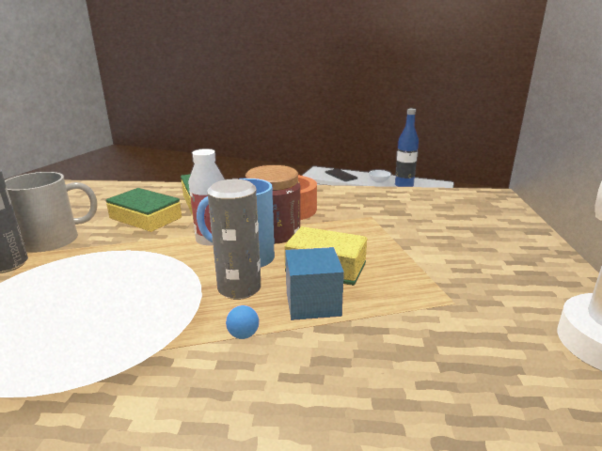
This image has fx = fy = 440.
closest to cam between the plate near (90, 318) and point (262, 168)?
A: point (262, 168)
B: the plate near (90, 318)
B
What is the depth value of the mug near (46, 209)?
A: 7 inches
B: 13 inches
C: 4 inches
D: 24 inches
D
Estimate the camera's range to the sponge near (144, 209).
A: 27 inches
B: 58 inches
A
